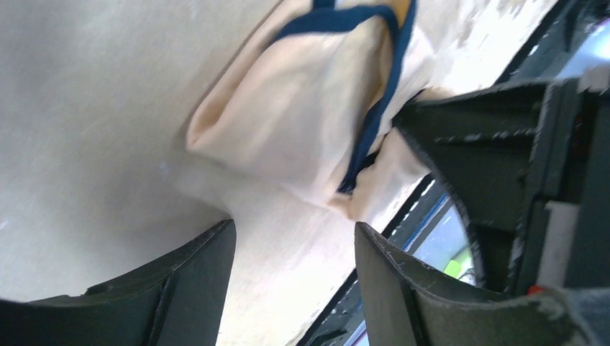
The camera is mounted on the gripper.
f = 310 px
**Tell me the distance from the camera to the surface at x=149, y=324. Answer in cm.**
6.8

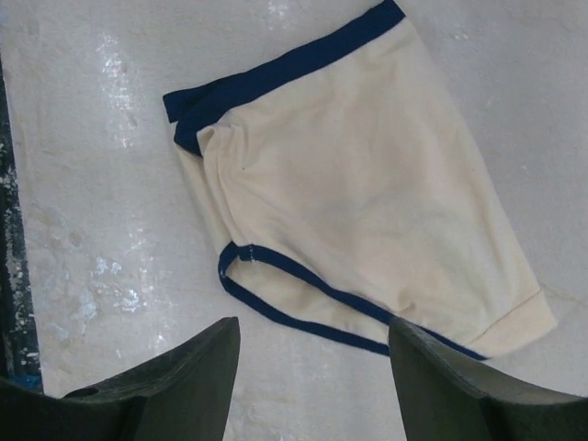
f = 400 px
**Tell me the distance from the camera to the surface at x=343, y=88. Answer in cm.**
23.4

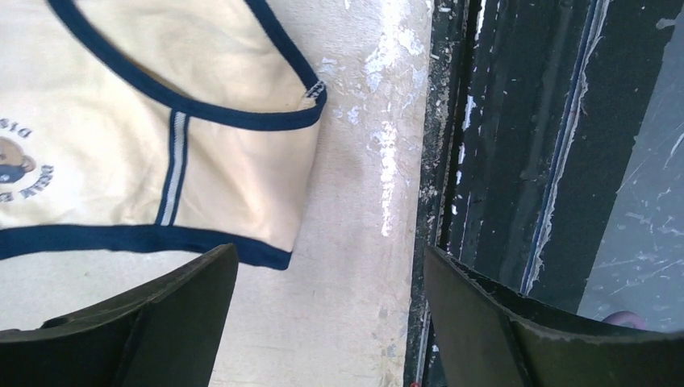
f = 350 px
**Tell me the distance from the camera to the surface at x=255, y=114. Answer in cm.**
17.0

